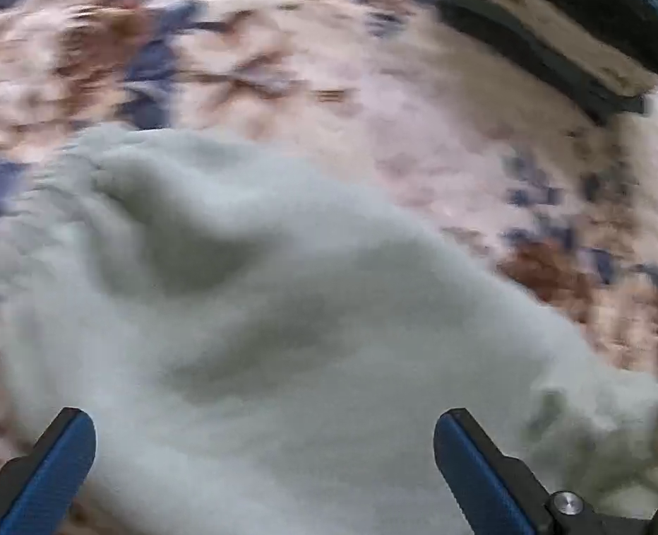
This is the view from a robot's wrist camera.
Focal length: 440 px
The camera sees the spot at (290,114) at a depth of 0.302 meters.
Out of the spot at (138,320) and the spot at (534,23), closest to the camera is the spot at (138,320).
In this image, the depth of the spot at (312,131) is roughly 0.304 meters.
